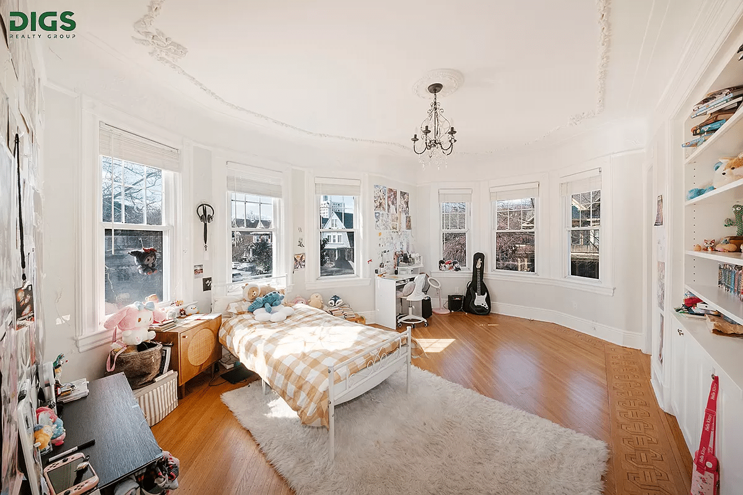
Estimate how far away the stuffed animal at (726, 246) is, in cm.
172.3
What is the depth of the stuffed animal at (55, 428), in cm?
128.7
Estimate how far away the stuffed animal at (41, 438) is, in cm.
113.7
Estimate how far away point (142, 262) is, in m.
2.832
